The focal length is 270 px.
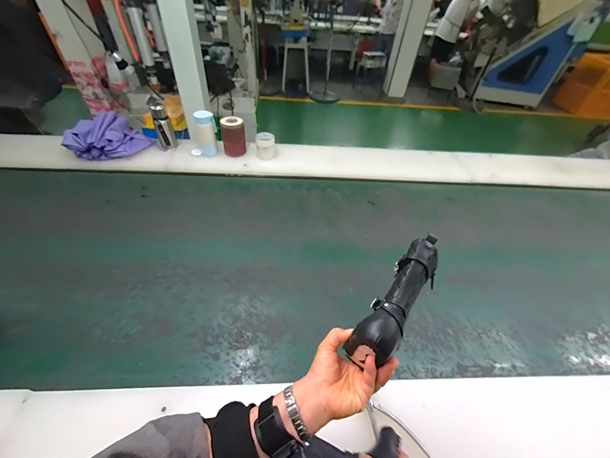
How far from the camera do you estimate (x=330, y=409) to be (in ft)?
1.078

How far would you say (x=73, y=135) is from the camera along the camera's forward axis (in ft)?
3.562

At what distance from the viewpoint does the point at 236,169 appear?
1261 mm

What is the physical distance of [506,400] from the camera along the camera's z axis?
1.983 ft

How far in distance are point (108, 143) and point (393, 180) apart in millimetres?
1277

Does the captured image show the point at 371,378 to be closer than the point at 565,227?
Yes

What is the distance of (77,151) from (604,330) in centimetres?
201.0

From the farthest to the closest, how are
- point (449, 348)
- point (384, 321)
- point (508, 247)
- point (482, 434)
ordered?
point (508, 247), point (449, 348), point (482, 434), point (384, 321)

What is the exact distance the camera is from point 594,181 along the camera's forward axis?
4.474ft

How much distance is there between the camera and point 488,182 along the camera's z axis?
1.286 m

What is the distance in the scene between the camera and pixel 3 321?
715 mm

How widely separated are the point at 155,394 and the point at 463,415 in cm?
66.1

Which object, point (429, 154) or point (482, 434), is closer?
point (482, 434)

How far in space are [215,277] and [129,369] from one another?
31.1 centimetres

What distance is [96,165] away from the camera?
4.051 ft

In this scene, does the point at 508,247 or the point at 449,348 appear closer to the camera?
the point at 449,348

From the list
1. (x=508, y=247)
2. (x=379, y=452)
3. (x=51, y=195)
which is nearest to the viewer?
(x=379, y=452)

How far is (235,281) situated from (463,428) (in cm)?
66.6

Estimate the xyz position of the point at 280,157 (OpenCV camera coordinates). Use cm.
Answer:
(-11.4, -33.6, 126.3)

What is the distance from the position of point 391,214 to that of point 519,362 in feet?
1.920

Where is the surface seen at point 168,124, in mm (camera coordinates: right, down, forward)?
(-612, -471, 1205)

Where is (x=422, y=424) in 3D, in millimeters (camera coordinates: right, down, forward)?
(241, 402, 553)

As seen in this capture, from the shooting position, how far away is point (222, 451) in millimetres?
336
